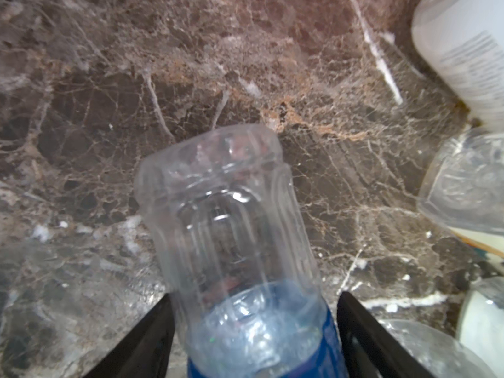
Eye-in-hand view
- How far away does the white bottle near (490,45) sit from the point where this was shot?
- Depth: 9.9 cm.
- Sideways, where's the white bottle near (490,45) compared to the fingertips?
- Should be 11.2 cm right.
